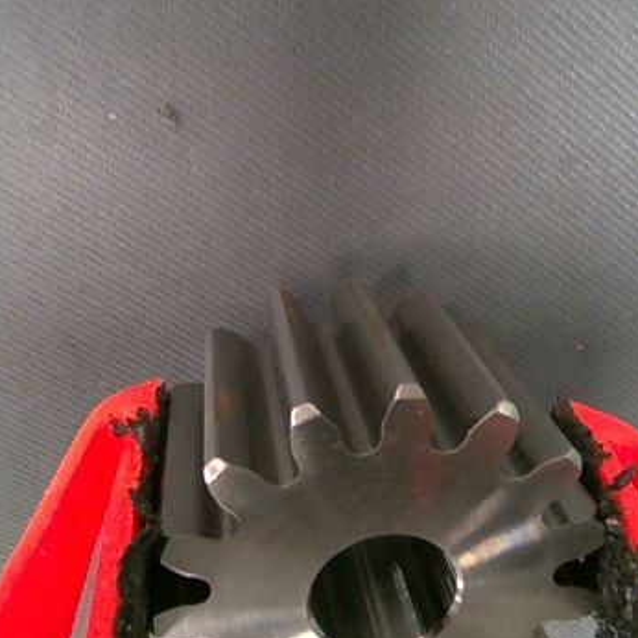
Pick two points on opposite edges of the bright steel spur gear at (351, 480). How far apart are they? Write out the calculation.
Real span ≈ 4.2 cm
Endpoints: (165, 480), (578, 480)
Apparent span = 578 − 165 = 413 px
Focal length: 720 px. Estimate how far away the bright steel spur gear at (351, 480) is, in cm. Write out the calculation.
Depth = focal length × real span / apparent span = 720 × 4.2 / 413 = 7.3 cm
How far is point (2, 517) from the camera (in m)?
0.121
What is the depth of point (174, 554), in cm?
6.9
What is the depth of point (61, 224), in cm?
10.3
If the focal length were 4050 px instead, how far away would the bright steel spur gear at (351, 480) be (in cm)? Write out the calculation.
Depth = focal length × real span / apparent span = 4050 × 4.2 / 413 = 41.2 cm
